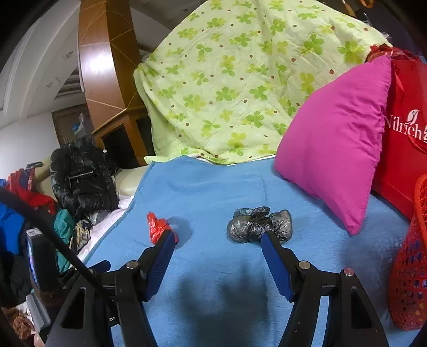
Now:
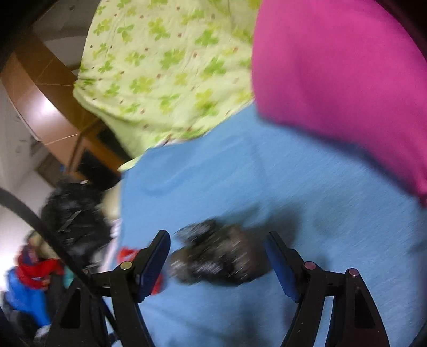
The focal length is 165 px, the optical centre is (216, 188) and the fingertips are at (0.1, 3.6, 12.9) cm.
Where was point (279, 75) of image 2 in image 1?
[294, 153]
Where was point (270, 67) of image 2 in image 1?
[292, 146]
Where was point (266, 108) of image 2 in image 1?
[279, 166]
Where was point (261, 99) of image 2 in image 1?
[278, 159]
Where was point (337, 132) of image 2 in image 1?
[313, 191]
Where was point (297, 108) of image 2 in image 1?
[297, 173]
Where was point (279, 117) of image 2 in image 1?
[285, 174]
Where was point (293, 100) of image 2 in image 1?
[297, 168]
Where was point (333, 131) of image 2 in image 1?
[311, 191]
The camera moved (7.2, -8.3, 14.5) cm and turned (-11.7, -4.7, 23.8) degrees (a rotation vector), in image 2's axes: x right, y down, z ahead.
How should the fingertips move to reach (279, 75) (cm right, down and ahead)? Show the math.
Same point in image 1: (294, 153)
Lens distortion: too large to triangulate
Depth ≈ 16.8 cm
Right of the camera ≈ 8.4 cm
Down from the camera ≈ -15.0 cm
Offset = (right, down, depth) − fingertips = (8.4, -15.0, 16.8) − (0.1, 3.6, 12.9) = (8.3, -18.6, 3.9) cm
Between the fingers? no
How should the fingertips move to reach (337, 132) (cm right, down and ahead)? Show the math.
Same point in image 1: (313, 191)
Lens distortion: too large to triangulate
Depth ≈ 14.6 cm
Right of the camera ≈ 14.2 cm
Down from the camera ≈ -6.6 cm
Offset = (right, down, depth) − fingertips = (14.2, -6.6, 14.6) − (0.1, 3.6, 12.9) = (14.1, -10.2, 1.7) cm
Between the fingers? no
